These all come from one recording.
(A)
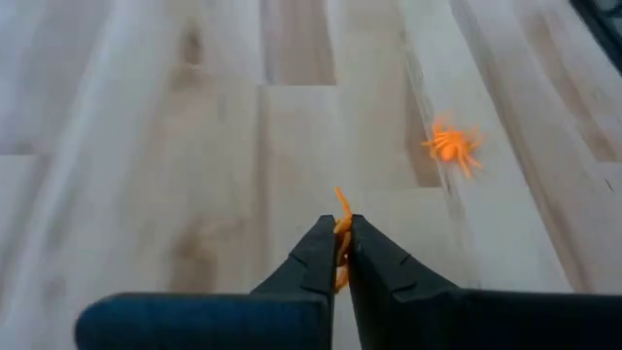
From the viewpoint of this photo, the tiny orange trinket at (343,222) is 3.9 inches away.
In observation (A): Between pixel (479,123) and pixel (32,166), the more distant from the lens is pixel (479,123).
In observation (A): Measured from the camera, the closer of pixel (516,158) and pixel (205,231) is pixel (205,231).
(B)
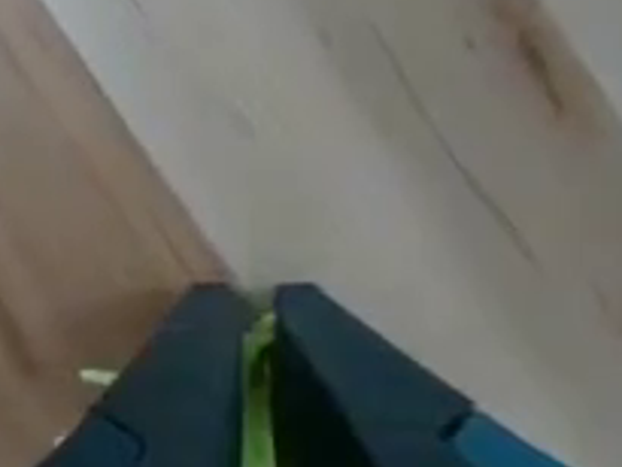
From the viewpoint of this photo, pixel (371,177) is 4.3 inches away.
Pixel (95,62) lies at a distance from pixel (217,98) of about 0.5 inches.
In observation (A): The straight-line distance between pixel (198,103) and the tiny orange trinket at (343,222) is 4.1 inches.
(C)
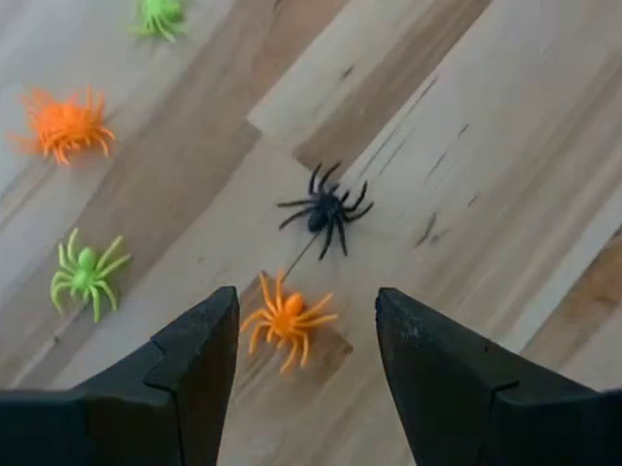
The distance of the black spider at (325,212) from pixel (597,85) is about 4.5 inches.
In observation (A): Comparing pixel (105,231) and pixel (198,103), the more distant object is pixel (198,103).
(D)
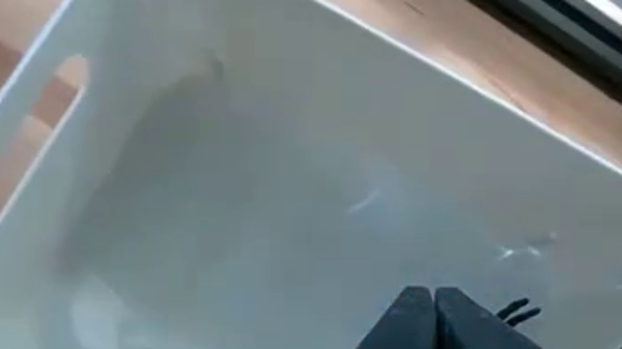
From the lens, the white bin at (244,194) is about 9.2 inches away.
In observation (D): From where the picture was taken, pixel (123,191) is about 9.0 inches away.
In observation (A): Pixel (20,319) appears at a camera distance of 4.4 inches.
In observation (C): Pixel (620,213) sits 6.4 inches from the camera.
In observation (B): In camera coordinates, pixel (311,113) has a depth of 4.2 inches.
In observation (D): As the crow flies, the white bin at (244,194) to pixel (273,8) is 3.2 inches.
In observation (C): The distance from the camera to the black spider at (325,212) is 6.2 inches.
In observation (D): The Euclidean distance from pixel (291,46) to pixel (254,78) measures 1.8 inches.
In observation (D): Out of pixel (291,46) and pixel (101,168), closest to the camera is pixel (291,46).
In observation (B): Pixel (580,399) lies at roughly 4.6 inches from the camera.
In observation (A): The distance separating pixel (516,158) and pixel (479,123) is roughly 1.0 inches.
